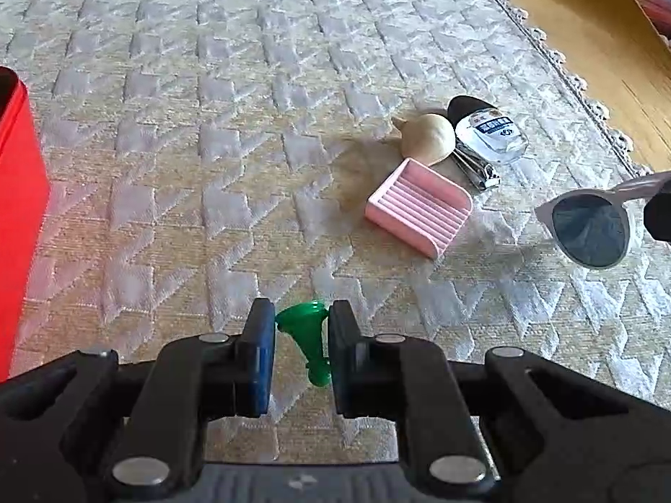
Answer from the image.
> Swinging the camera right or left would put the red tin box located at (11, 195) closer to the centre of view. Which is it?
left
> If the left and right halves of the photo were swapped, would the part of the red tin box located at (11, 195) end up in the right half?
yes
